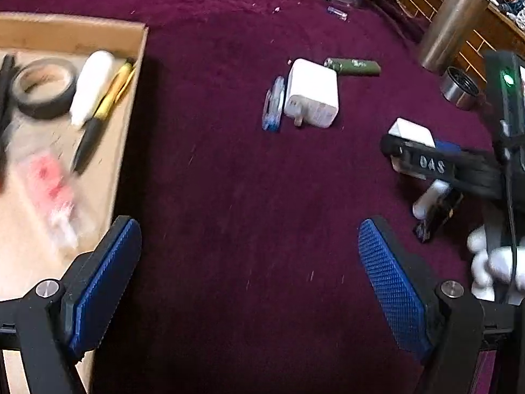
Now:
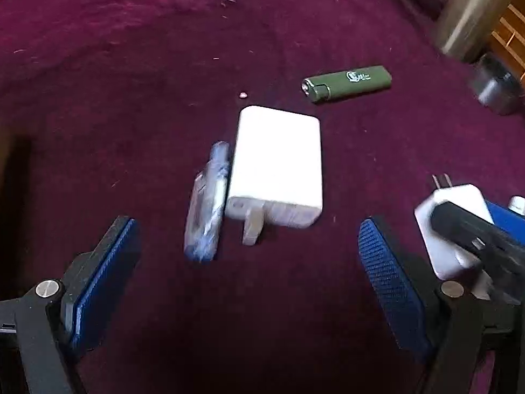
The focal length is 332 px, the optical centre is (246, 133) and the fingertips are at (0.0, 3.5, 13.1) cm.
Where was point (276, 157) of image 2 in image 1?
[314, 82]
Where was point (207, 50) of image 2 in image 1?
[265, 35]
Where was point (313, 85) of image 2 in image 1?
[331, 63]
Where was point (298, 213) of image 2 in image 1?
[324, 114]
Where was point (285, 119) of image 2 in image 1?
[319, 68]
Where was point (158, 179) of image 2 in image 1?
[243, 93]
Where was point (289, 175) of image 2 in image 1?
[321, 91]
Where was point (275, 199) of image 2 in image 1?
[315, 99]
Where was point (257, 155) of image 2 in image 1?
[304, 78]
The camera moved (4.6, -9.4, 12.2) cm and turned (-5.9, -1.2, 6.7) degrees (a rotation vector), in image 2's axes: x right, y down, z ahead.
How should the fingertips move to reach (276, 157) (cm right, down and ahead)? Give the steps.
In image 1: (314, 82)
Lens distortion: small
With the camera's turn undone = (314, 82) rotated by (5.9, 1.2, -6.7) degrees = (314, 38)
Shift in y = 38 - 157 = -119 px
Pixels from centre = 38 - 133 = -95 px
Depth = (focal length * move down - pixels from centre * move ahead) / shift = (332 * (-9.4) - (-95) * 12.2) / (-119) = (-3120.8 - (-1159)) / (-119) = -1961.8 / (-119) = 16.5 cm
Right of the camera = (x - centre x) * depth / focal length = (276 - 246) * 16.5 / 332 = 1.5 cm
Down from the camera = (y - centre y) * depth / focal length = (157 - 133) * 16.5 / 332 = 1.2 cm
From the fingertips = (right, down, depth) - fingertips = (1.5, 1.2, 16.5) - (0.0, 3.5, 13.1) = (1.5, -2.3, 3.4) cm
Between the fingers? no
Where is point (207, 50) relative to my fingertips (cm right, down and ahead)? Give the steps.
In image 1: (265, 35)
Lens distortion: small
With the camera's turn undone = (265, 35) rotated by (5.9, 1.2, -6.7) degrees = (259, -6)
Shift in y = -6 - 50 = -56 px
Pixels from centre = -6 - 133 = -139 px
Depth = (focal length * move down - pixels from centre * move ahead) / shift = (332 * (-9.4) - (-139) * 12.2) / (-56) = (-3120.8 - (-1695.8)) / (-56) = -1425 / (-56) = 25.4 cm
Right of the camera ~ -3.1 cm
Down from the camera ~ -6.5 cm
From the fingertips = (right, down, depth) - fingertips = (-3.1, -6.5, 25.4) - (0.0, 3.5, 13.1) = (-3.1, -10.0, 12.3) cm
Between the fingers? no
